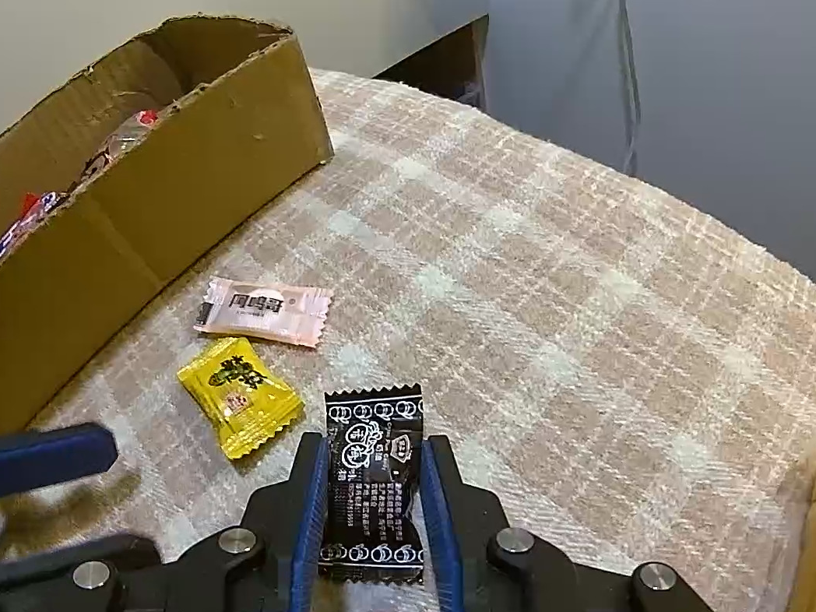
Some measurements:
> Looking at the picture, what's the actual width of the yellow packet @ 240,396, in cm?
2.4 centimeters or so.
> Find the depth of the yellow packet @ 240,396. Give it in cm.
It's 14.1 centimeters away.
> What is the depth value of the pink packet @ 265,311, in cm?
Depth: 16.2 centimeters.
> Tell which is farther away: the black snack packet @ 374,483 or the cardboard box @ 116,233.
It would be the cardboard box.
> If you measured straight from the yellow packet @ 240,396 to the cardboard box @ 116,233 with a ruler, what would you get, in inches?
They're about 2.9 inches apart.
